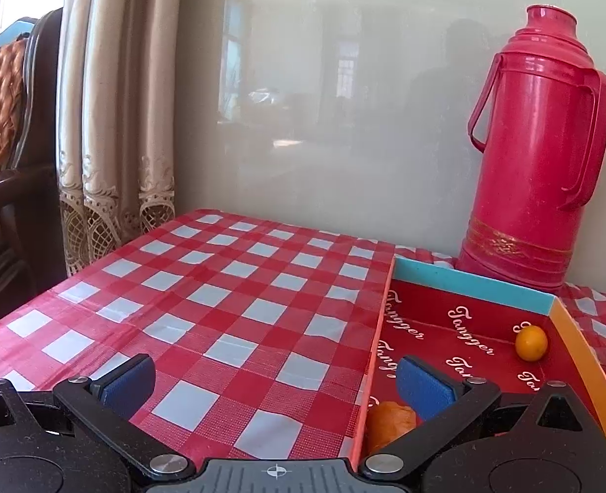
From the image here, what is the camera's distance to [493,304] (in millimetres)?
299

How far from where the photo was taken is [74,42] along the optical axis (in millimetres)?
419

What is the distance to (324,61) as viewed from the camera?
49.9 cm

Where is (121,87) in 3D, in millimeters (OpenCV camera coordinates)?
(-271, -249, 477)

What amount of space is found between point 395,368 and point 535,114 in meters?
0.297

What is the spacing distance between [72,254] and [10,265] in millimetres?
148

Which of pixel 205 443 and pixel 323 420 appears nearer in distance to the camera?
pixel 205 443

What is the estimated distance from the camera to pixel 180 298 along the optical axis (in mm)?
317

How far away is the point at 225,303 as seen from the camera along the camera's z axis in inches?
12.57

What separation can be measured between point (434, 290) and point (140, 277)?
0.282 m

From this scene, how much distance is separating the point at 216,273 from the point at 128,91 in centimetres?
34.6

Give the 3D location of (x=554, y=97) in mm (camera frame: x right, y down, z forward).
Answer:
(263, -157, 294)

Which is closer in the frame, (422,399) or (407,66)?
(422,399)

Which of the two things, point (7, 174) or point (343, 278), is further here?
point (7, 174)

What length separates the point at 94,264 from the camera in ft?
1.162

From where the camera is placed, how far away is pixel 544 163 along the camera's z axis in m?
0.323

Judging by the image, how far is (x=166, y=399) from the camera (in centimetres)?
20.4

